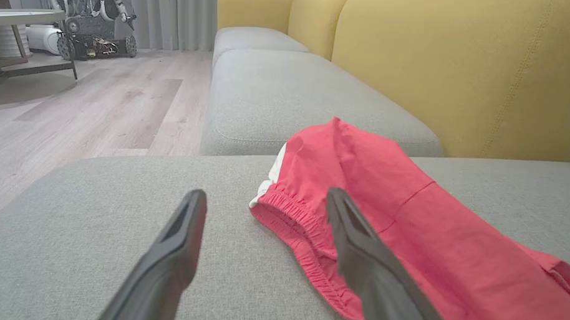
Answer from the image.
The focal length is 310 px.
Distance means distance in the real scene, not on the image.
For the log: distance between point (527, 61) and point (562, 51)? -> About 5.9 centimetres
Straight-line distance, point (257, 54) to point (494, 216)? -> About 123.1 centimetres
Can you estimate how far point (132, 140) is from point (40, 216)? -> About 110.1 centimetres
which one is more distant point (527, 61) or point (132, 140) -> Point (132, 140)
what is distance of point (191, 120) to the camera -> About 159.5 centimetres
